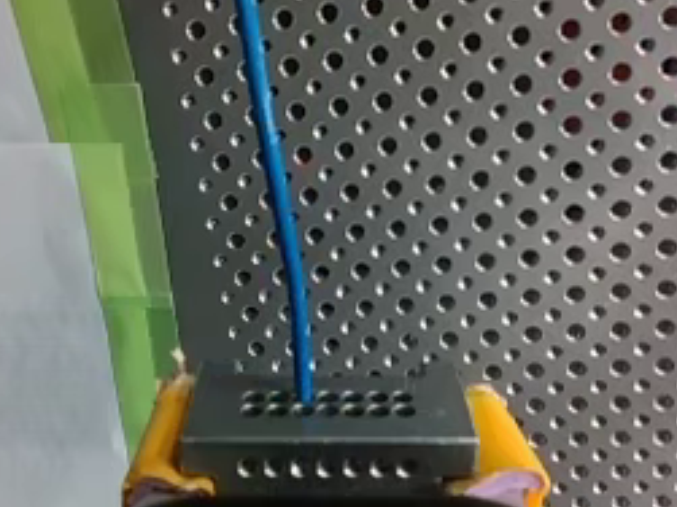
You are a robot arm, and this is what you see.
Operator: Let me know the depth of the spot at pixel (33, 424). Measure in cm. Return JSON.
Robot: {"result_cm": 47.1}
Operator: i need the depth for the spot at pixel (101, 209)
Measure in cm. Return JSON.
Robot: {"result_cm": 40.7}
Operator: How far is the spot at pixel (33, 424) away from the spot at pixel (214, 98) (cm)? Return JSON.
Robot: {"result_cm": 23.1}
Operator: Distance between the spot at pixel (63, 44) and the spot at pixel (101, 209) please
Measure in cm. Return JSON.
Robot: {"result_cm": 8.0}
